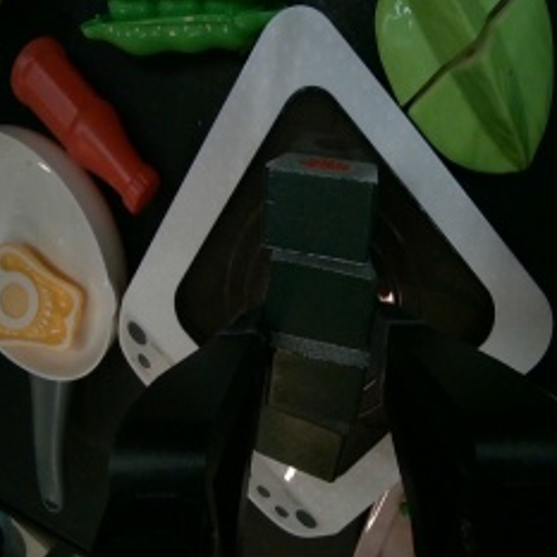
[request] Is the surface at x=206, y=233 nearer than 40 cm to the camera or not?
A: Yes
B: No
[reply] A
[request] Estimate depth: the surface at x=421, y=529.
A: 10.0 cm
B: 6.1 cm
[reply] A
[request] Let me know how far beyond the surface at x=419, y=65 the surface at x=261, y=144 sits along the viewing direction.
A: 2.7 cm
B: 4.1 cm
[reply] A
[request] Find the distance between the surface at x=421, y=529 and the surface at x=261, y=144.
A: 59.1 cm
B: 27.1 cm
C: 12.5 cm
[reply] C
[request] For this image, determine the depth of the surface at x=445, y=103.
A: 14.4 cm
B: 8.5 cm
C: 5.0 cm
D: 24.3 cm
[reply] A
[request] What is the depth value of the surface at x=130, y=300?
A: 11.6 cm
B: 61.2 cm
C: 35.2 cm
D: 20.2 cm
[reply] D
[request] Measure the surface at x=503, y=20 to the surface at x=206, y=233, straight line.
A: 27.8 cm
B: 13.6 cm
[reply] B
